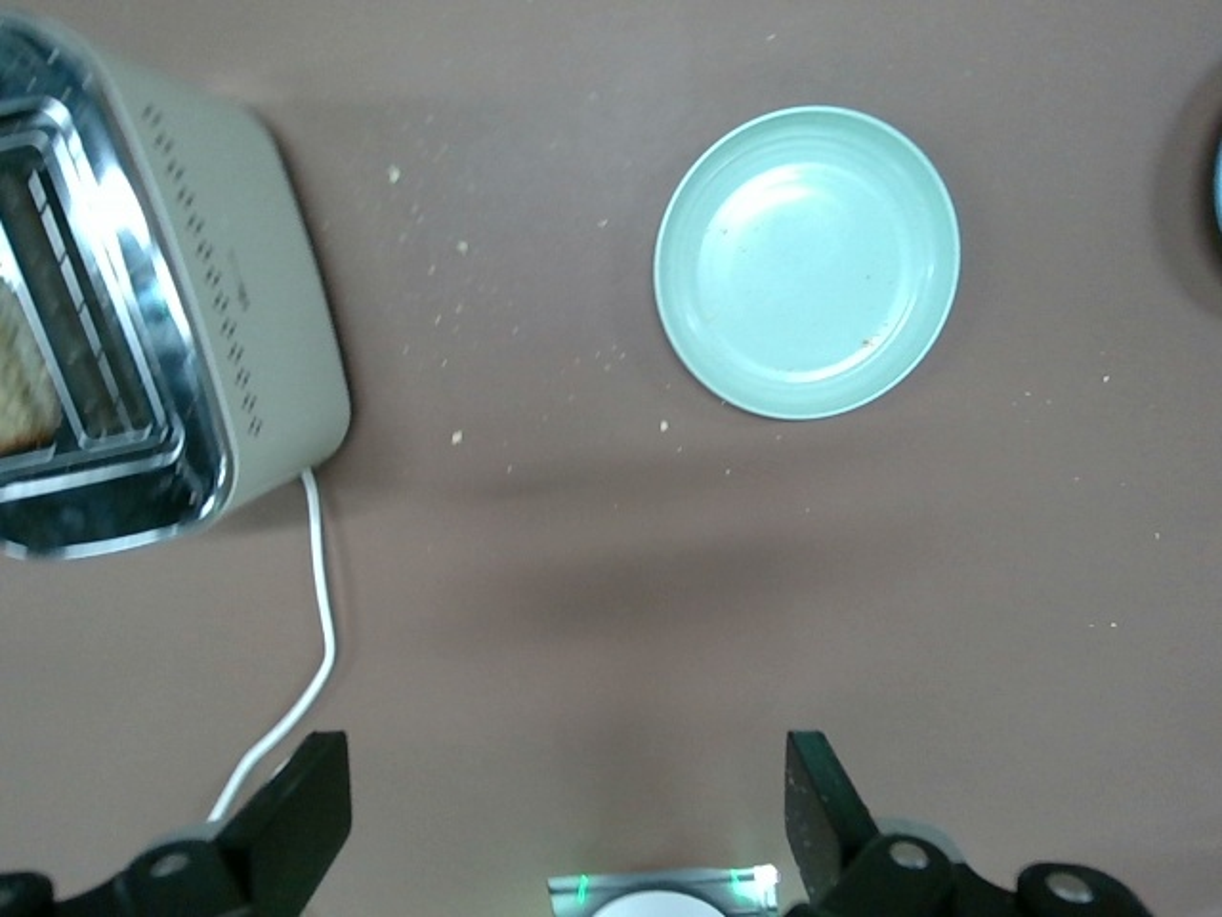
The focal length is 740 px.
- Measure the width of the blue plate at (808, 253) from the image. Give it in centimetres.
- About 19.8 centimetres, judging by the image.
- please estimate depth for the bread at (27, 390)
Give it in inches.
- 14.3 inches.
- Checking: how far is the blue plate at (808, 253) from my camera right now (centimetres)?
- Approximately 49.7 centimetres.
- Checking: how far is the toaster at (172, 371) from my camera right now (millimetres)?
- The depth is 355 millimetres.
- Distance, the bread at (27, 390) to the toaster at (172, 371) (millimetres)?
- About 77 millimetres apart.
